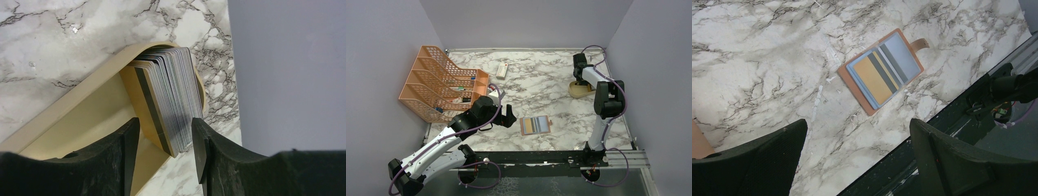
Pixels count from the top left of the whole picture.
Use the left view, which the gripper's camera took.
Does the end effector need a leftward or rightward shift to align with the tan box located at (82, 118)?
Left.
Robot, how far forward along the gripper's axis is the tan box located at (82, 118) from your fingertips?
~6 mm.
